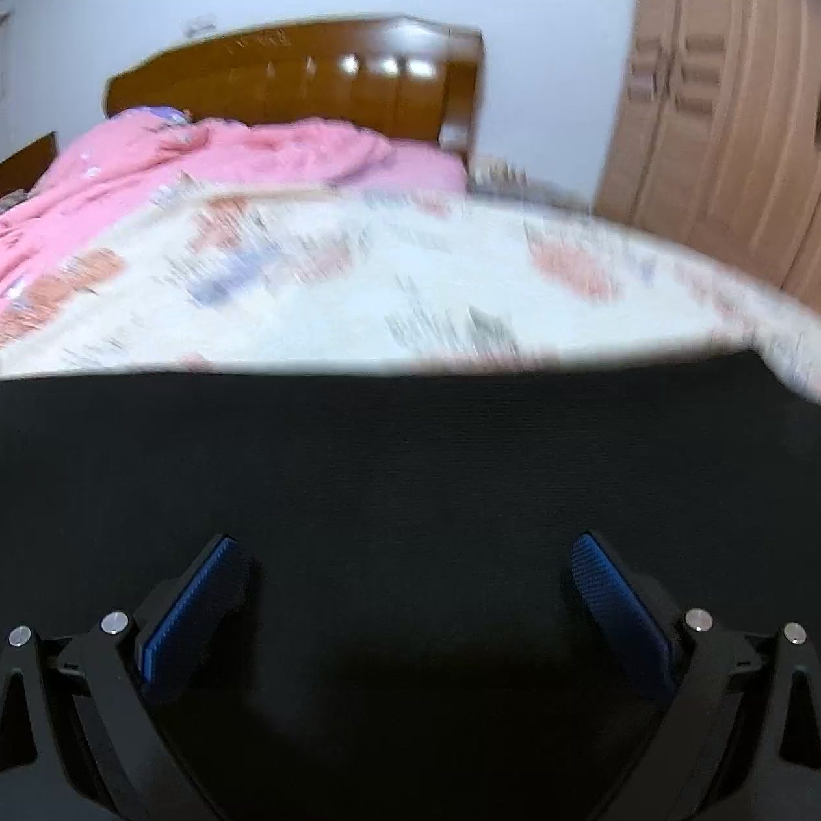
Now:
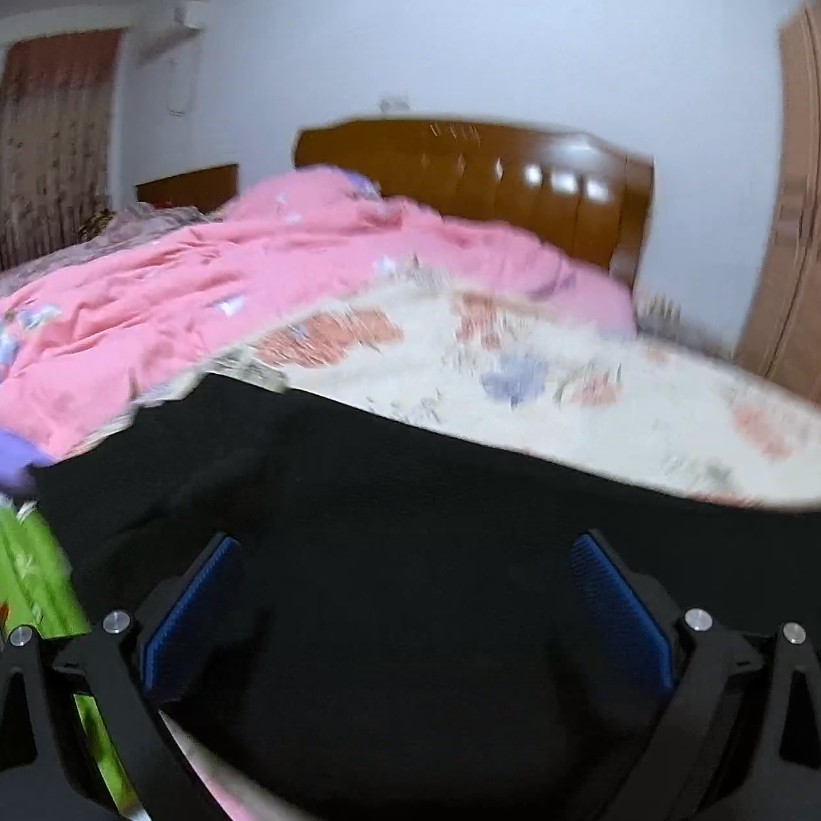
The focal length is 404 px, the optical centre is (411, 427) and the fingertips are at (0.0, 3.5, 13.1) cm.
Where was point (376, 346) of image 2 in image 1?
[93, 288]
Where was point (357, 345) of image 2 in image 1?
[74, 295]
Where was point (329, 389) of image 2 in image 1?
[31, 356]
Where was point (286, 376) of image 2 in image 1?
out of view
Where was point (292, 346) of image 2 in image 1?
[14, 322]
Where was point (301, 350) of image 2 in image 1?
[21, 322]
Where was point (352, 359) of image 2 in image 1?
[68, 312]
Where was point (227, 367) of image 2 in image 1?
out of view
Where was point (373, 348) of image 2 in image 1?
[90, 291]
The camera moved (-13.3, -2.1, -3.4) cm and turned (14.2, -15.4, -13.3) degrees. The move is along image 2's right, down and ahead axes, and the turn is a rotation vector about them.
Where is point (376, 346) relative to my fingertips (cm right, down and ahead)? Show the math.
In image 1: (93, 288)
Lens distortion: too large to triangulate
Depth by eye ~ 36.1 cm
Right of the camera ~ -3.2 cm
Down from the camera ~ -7.4 cm
From the fingertips = (right, down, depth) - fingertips = (-3.2, -7.4, 36.1) - (0.0, 3.5, 13.1) = (-3.2, -10.9, 23.0) cm
Between the fingers? no
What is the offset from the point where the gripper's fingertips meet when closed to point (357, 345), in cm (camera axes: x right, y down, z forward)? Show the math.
In image 1: (74, 295)
Lens distortion: too large to triangulate
Depth by eye ~ 35.3 cm
Right of the camera ~ -4.8 cm
Down from the camera ~ -7.3 cm
From the fingertips = (right, down, depth) - fingertips = (-4.8, -7.3, 35.3) - (0.0, 3.5, 13.1) = (-4.8, -10.8, 22.2) cm
Between the fingers? no
